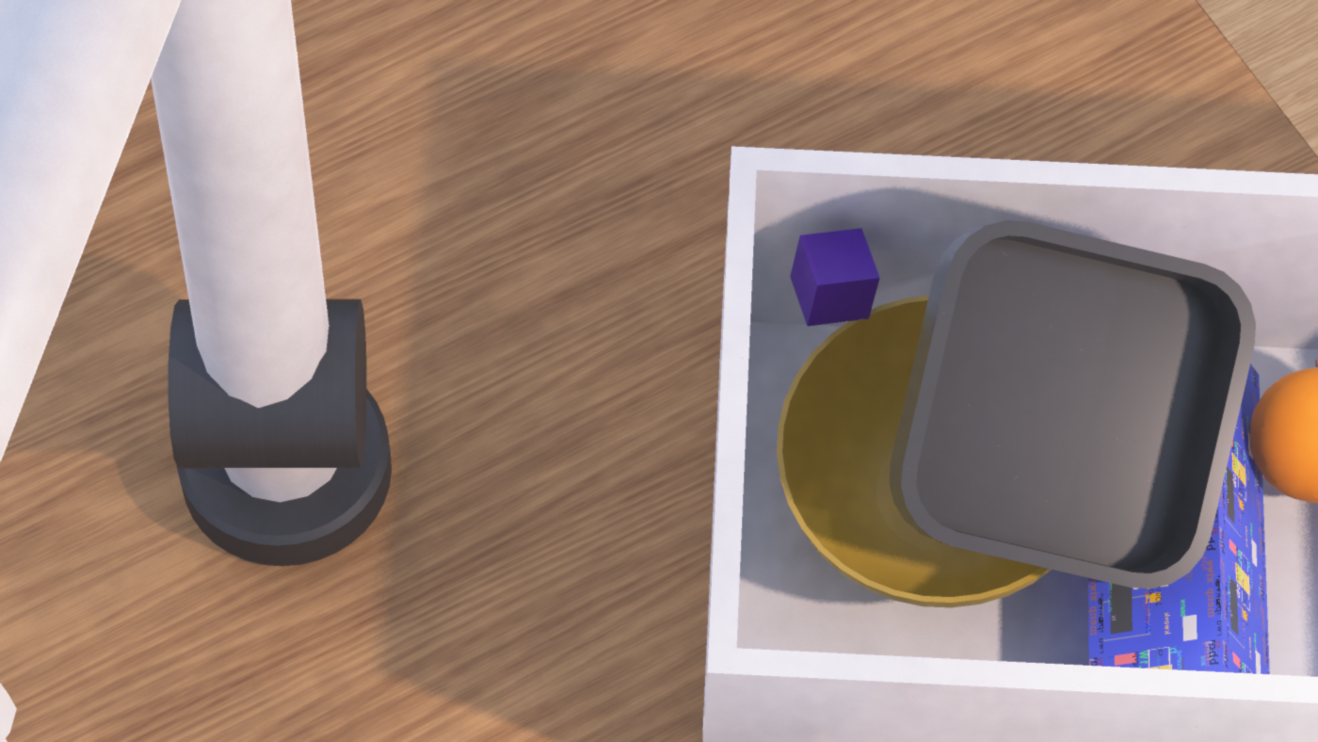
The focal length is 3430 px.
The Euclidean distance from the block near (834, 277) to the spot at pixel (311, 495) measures 1.0 ft.
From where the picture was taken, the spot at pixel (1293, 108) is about 9.6 ft away.
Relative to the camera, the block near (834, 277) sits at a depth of 6.0 ft.
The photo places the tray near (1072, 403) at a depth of 5.8 ft.
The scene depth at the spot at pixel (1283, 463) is 6.0 ft.
